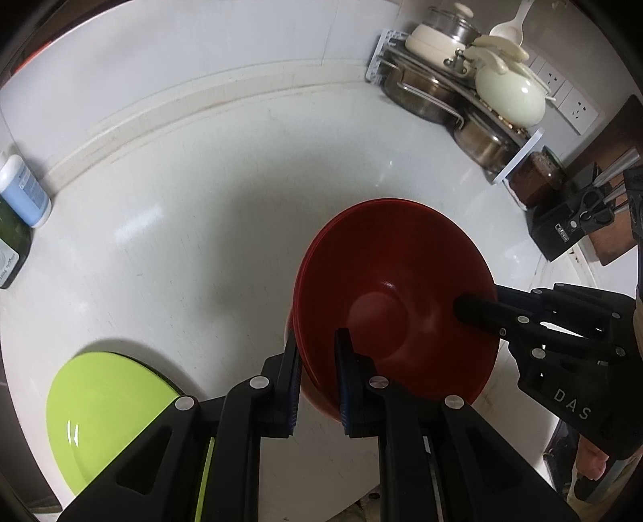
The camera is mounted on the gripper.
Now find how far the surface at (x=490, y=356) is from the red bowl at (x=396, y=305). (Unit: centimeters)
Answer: 7.3 centimeters.
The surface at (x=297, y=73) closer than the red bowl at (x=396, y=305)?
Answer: No.
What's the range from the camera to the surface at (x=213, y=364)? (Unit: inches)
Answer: 7.5 inches.
